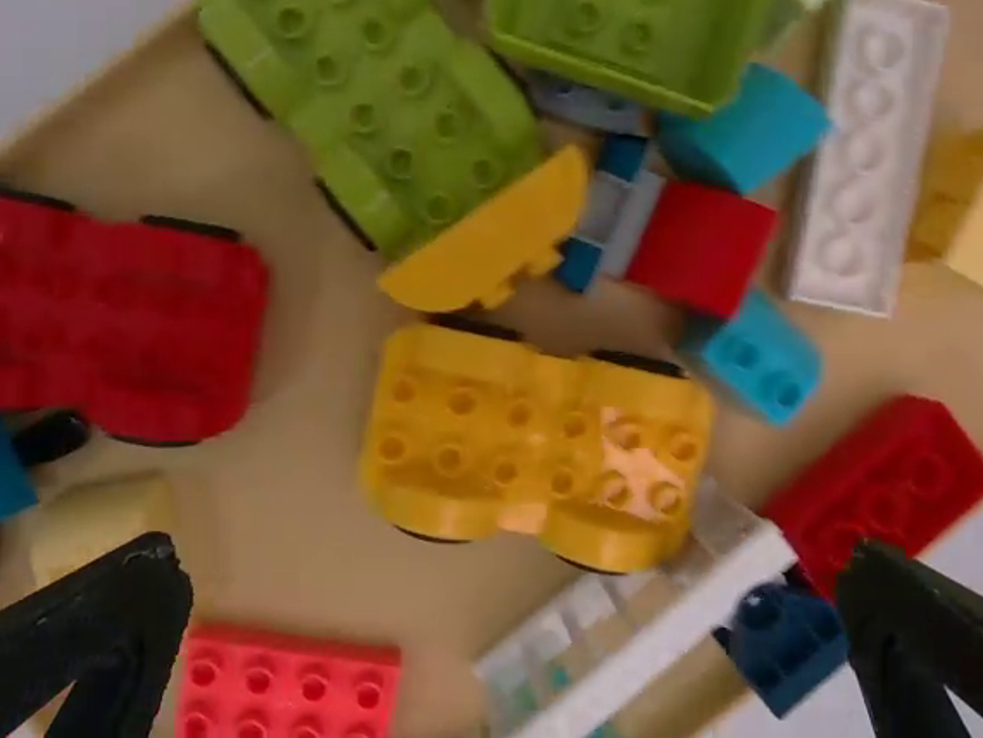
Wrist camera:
* **the curved yellow block at [483, 237] width across:** 21 mm.
* **object length the curved yellow block at [483, 237]:** 56 mm.
* **distance camera to the curved yellow block at [483, 237]:** 178 mm.
